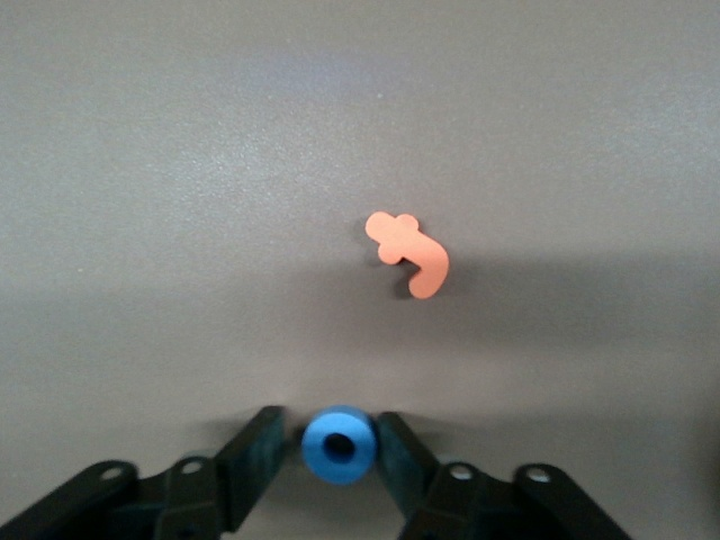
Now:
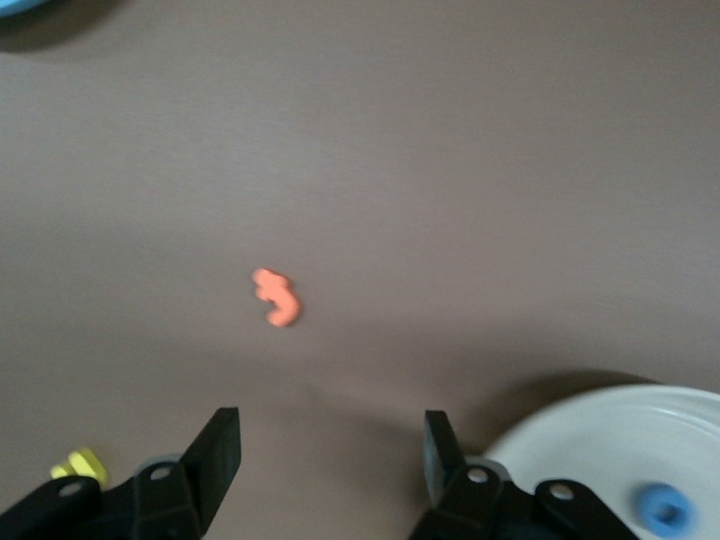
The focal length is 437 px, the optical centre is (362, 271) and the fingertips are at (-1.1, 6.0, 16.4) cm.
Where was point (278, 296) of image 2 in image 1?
[413, 250]
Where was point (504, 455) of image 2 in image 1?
out of view
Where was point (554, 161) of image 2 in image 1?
out of view
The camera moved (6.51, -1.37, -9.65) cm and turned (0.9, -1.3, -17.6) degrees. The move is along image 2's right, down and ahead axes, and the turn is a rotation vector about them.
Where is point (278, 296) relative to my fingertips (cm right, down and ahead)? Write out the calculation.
In image 1: (413, 250)
Lens distortion: small
Without the rotation = (413, 250) rotated by (-0.9, 1.3, 17.6) degrees = (426, 275)
Parallax in x = 426 - 278 = 148 px
Pixels from centre = 426 - 362 = 64 px
Depth = (focal length * move right - pixels from centre * move ahead) / parallax = (437 * 6.51 - 64 * (-9.65)) / 148 = (2844.87 - (-617.6)) / 148 = 3462.47 / 148 = 23.4 cm
Right of the camera = (x - centre x) * depth / focal length = (278 - 362) * 23.4 / 437 = -4.5 cm
Down from the camera = (y - centre y) * depth / focal length = (296 - 271) * 23.4 / 437 = 1.3 cm
Offset = (right, down, depth) - fingertips = (-4.5, 1.3, 23.4) - (-1.1, 6.0, 16.4) = (-3.4, -4.7, 7.0) cm
Would the fingertips close on that exact spot? no
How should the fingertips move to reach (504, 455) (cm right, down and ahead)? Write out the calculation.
In image 1: out of view, so can't triangulate
Depth ≈ 21.3 cm
Right of the camera = (x - centre x) * depth / focal length = (504 - 362) * 21.3 / 437 = 6.9 cm
Down from the camera = (y - centre y) * depth / focal length = (455 - 271) * 21.3 / 437 = 9.0 cm
Offset = (right, down, depth) - fingertips = (6.9, 9.0, 21.3) - (-1.1, 6.0, 16.4) = (8.0, 3.0, 4.9) cm
Would the fingertips close on that exact spot? no
